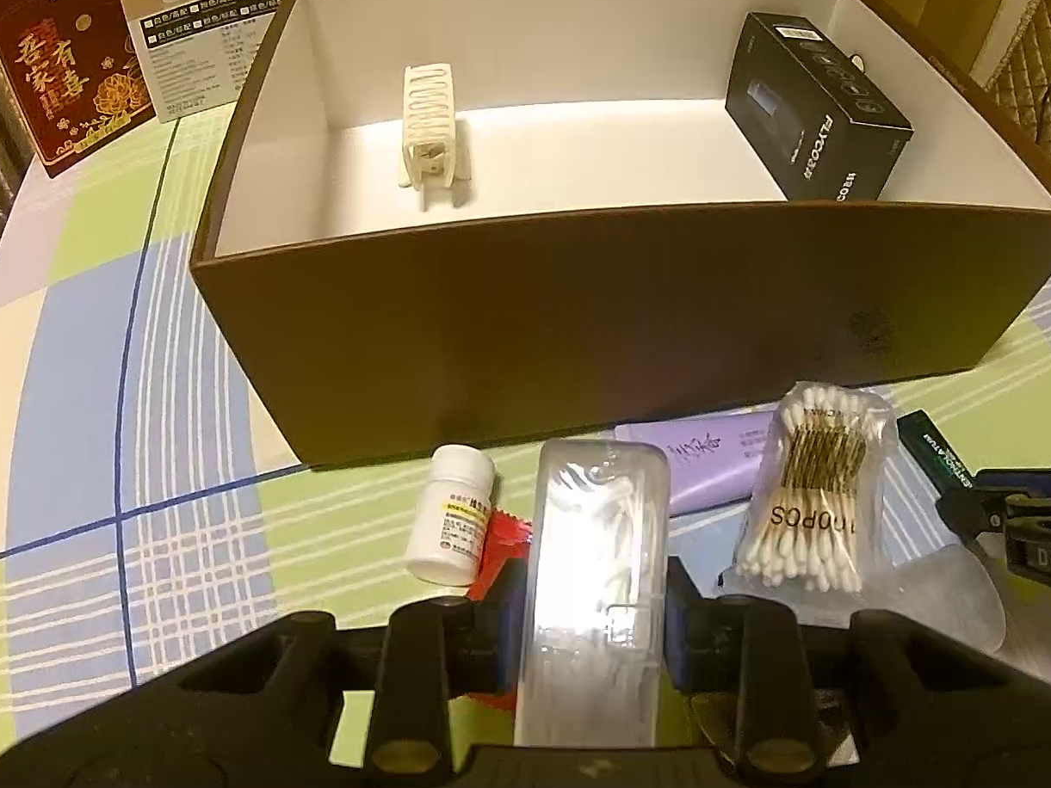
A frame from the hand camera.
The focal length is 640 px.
width check, the white pill bottle at pixel (442, 547) vs 0.011 m: is it wider
True or false?
Answer:
True
Measure the white pill bottle at pixel (442, 547) for me, longest side.
Answer:
Roughly 0.052 m at its longest.
Which is nearest the camera out of the white pill bottle at pixel (442, 547) and the black carton at pixel (825, 132)?
Answer:
The white pill bottle, it seems.
Find the depth of the red packet at pixel (510, 536).
Answer:
It's roughly 0.230 m from the lens.
